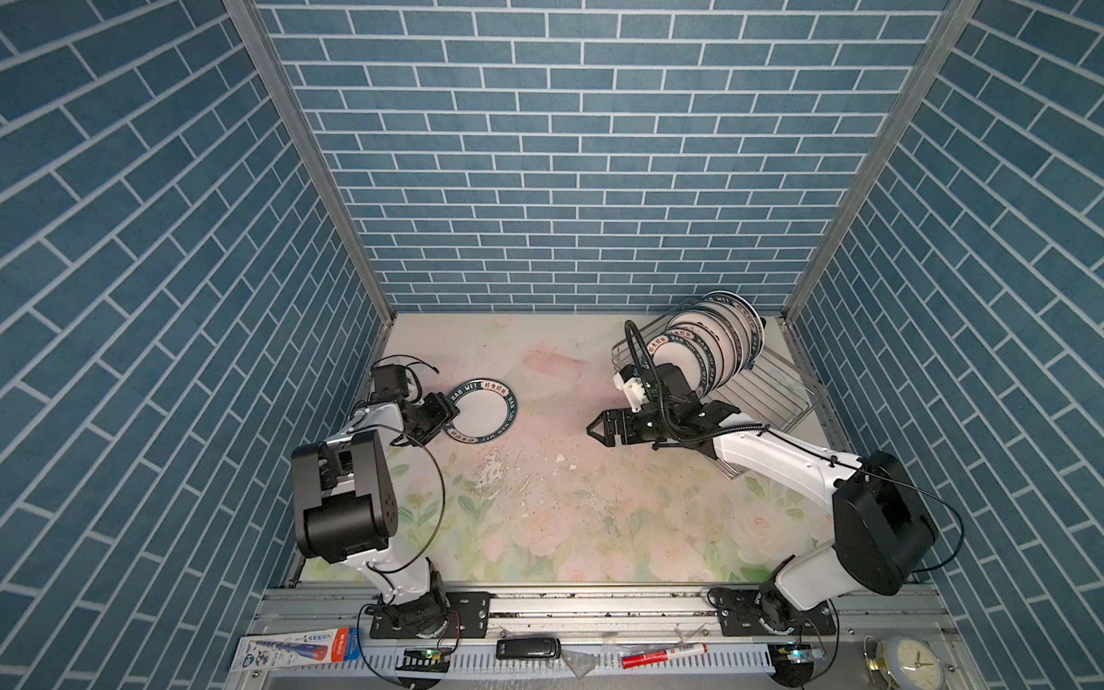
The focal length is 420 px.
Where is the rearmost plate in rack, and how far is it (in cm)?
(727, 292), 100.6 cm
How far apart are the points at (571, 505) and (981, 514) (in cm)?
69.9
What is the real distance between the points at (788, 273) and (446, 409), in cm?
96.7
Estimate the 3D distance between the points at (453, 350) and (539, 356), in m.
0.239
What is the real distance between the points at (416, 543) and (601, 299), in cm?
77.4
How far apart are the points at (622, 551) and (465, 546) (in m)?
0.308
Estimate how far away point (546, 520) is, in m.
0.862
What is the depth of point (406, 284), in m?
1.196
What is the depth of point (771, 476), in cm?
56.0
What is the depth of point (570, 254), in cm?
111.3
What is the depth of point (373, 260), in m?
1.124
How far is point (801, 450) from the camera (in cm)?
52.3
